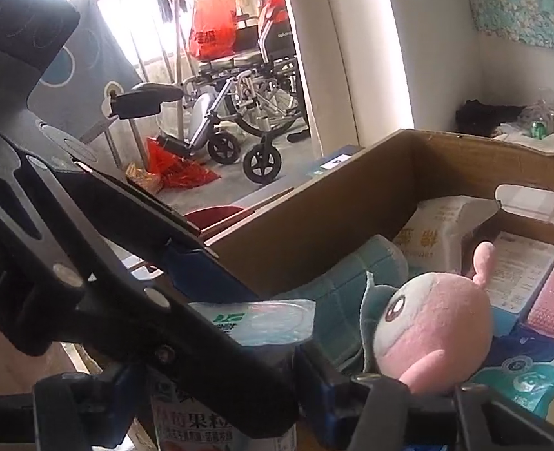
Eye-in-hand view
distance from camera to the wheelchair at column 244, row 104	2.11 m
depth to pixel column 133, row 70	2.45 m
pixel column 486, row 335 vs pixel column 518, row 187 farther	Pixel column 518, row 187
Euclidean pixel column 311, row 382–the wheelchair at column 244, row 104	2.08 m
